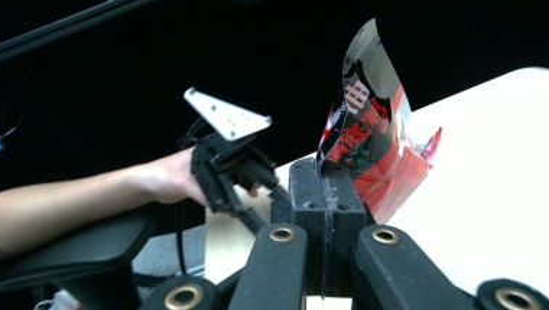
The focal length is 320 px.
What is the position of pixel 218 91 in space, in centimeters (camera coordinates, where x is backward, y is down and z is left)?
(-104.3, -20.9, 18.2)

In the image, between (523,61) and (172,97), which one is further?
(523,61)

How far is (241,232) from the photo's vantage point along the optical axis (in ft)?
1.357

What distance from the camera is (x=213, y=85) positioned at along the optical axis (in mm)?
1033

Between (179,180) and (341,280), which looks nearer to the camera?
(341,280)

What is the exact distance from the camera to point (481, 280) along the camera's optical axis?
0.831 feet

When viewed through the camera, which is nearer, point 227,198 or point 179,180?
point 227,198

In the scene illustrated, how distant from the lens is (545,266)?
24.6 centimetres

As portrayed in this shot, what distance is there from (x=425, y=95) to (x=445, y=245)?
0.984m

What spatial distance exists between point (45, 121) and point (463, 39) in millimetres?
1428

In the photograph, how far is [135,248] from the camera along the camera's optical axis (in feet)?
1.234

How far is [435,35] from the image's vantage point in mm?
1049

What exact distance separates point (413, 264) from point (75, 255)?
427 millimetres

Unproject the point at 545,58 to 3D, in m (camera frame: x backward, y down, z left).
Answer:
(-1.144, -0.364, -1.017)

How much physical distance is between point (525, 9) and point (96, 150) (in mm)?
1558

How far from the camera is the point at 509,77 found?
1.727ft

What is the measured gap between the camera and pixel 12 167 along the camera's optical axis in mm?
1087
